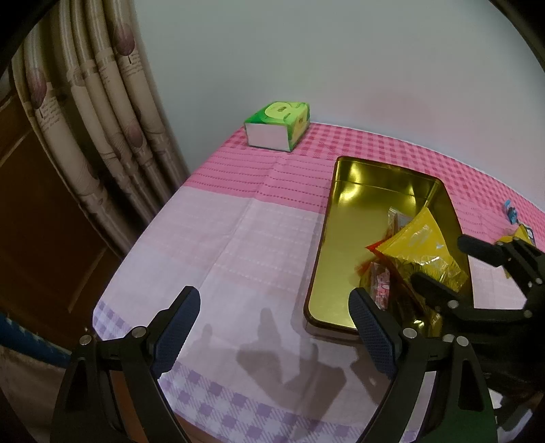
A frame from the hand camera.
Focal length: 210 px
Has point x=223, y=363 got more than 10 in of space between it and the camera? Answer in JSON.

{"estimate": false}

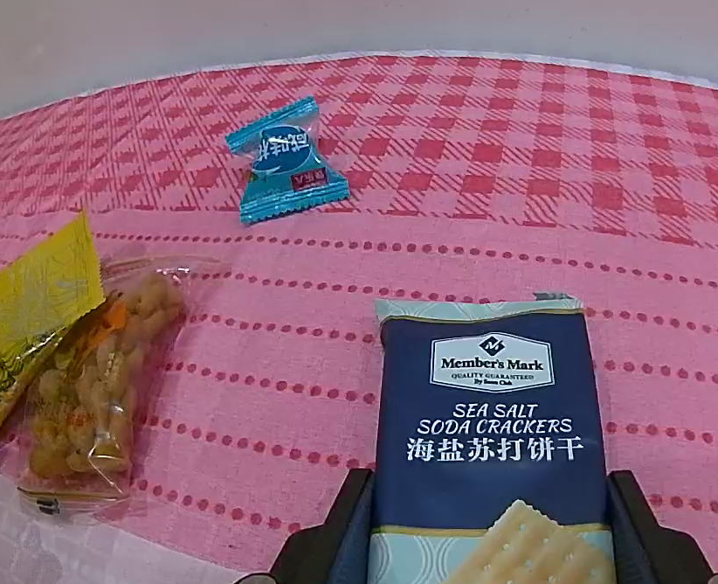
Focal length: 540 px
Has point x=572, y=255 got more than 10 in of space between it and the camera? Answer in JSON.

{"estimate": false}

